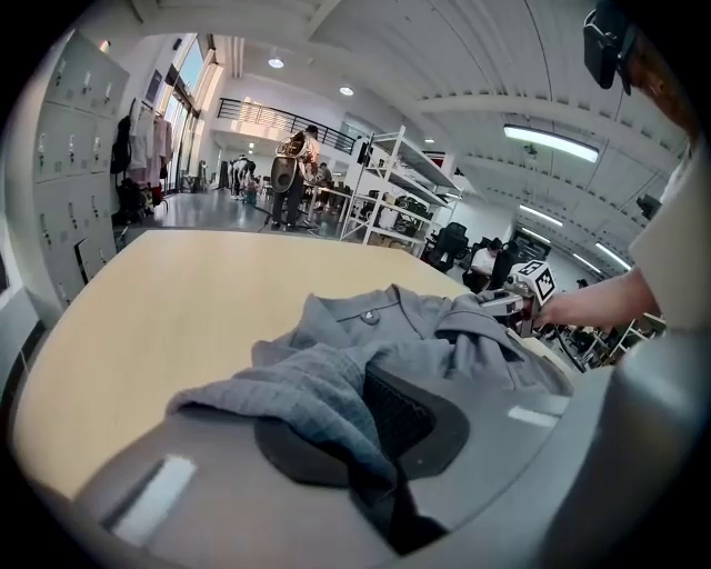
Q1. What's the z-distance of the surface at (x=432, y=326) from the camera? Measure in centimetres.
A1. 27.2

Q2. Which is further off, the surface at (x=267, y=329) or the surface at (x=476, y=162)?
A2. surface at (x=476, y=162)

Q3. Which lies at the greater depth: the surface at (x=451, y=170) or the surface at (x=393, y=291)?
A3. surface at (x=451, y=170)

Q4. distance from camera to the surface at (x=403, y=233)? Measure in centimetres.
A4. 281.4

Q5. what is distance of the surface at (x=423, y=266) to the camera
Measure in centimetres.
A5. 69.3

